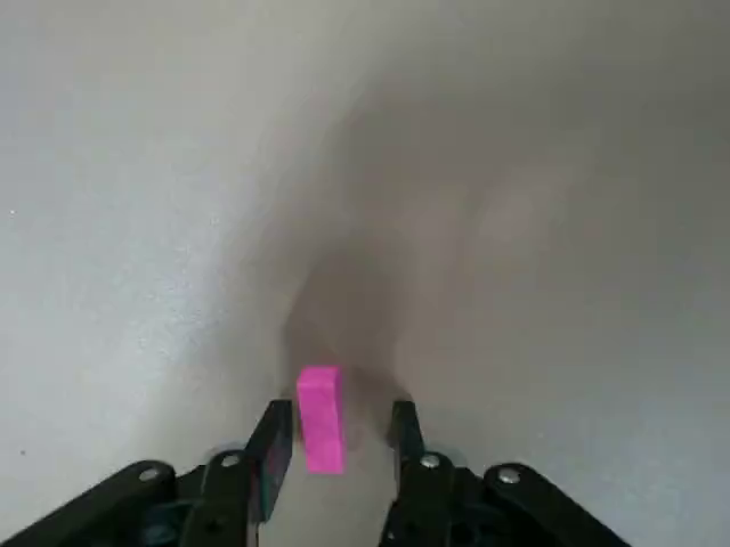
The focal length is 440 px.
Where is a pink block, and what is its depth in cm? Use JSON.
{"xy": [321, 382], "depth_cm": 14.3}
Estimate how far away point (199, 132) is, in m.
0.14
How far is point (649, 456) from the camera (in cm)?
15.3
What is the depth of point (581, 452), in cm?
15.5
